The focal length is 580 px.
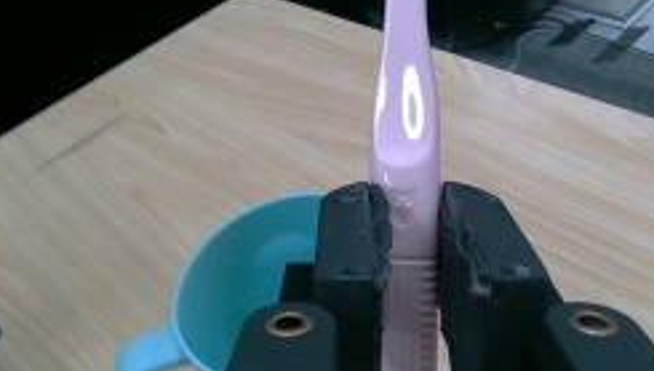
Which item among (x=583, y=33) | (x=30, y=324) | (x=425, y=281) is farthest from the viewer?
(x=583, y=33)

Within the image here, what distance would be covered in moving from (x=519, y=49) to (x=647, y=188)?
4.410ft

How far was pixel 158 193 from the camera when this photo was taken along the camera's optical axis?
1.348 ft

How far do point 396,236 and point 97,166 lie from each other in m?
0.396

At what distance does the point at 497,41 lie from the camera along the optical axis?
1622 mm

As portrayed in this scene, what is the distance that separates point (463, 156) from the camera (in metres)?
0.381

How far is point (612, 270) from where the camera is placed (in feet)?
0.979

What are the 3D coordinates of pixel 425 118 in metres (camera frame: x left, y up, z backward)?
(-0.016, 0.011, -0.095)

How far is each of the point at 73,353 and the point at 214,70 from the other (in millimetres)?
272

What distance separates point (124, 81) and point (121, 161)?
0.115 meters

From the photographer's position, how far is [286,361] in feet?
0.208

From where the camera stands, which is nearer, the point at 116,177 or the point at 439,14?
the point at 116,177

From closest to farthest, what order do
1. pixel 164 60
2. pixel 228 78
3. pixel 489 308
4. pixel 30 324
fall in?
pixel 489 308
pixel 30 324
pixel 228 78
pixel 164 60

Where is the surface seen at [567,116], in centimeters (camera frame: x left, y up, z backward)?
(-16.5, 4.8, -39.0)

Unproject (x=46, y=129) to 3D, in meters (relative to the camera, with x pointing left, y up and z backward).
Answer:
(0.232, 0.046, -0.495)

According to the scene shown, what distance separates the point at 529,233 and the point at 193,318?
0.199 metres

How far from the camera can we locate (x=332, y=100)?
452 mm

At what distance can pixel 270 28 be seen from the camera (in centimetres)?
55.0

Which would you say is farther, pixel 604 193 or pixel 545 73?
pixel 545 73

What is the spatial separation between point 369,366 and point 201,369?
0.126 meters

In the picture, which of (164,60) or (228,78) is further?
(164,60)

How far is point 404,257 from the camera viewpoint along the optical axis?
0.096 meters

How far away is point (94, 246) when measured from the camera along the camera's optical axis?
384 millimetres
